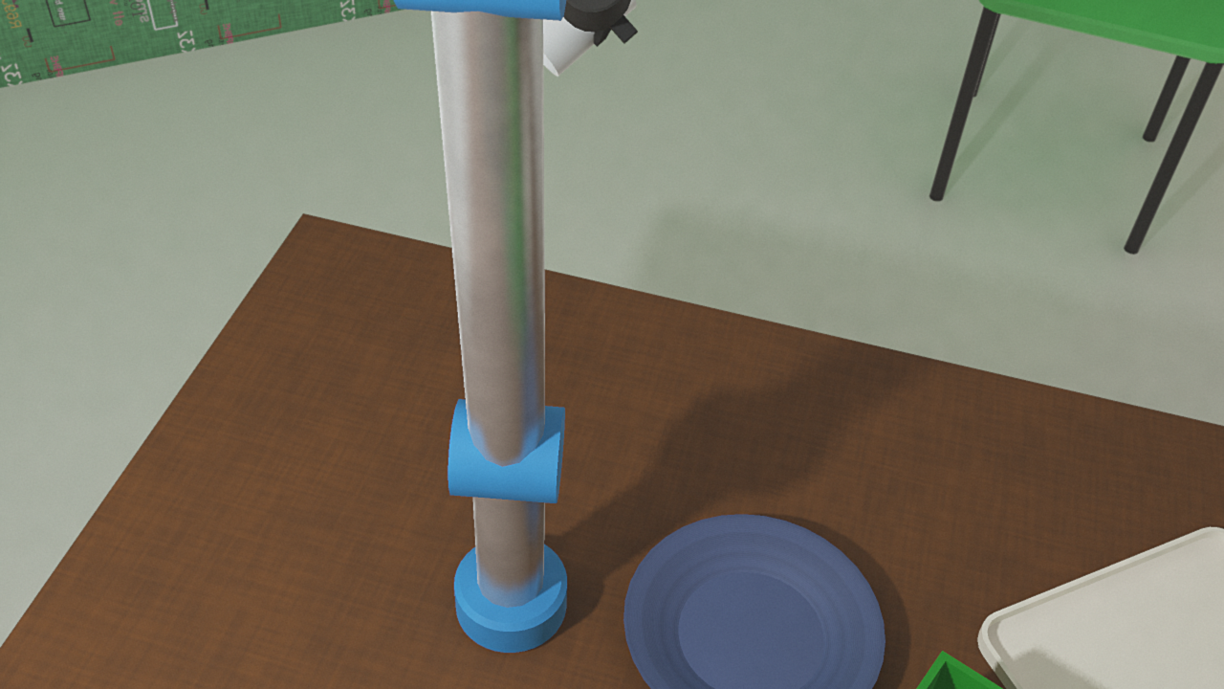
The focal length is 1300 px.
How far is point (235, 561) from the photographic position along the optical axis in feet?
3.043

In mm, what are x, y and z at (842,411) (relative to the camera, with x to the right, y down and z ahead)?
(187, 54, 1051)

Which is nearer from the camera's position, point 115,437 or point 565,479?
point 565,479

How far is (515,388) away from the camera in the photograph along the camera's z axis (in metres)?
0.698

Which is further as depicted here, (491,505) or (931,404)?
(931,404)

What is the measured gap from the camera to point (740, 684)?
87.3cm

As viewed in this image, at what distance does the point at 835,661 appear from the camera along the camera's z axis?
2.900ft

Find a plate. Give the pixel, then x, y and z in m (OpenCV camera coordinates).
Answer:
[752,611], at (0.098, 0.187, 0.913)

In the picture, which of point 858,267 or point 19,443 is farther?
point 858,267

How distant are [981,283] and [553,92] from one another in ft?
3.217

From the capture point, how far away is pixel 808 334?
110.9 cm

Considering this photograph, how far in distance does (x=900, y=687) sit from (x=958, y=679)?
73mm

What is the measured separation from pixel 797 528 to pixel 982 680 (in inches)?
7.24

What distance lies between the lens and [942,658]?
2.668 feet

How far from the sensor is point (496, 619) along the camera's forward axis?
86.4 cm

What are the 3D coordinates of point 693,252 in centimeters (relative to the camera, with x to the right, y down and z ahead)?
(15.3, -17.3, 243.9)

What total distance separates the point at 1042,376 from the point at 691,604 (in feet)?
4.976

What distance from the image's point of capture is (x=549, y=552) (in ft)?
2.961
